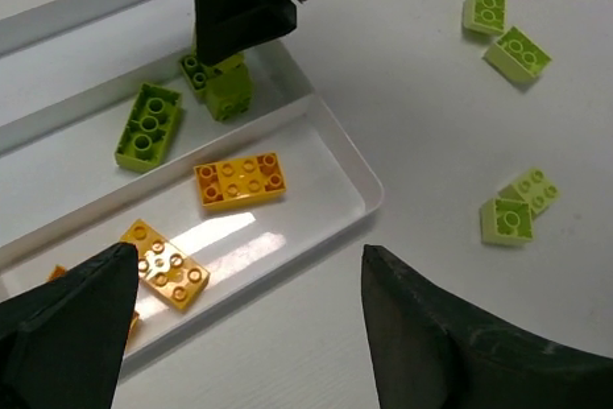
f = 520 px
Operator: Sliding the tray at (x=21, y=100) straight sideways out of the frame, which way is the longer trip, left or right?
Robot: Right.
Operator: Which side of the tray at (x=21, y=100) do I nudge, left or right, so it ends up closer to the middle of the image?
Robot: Left.
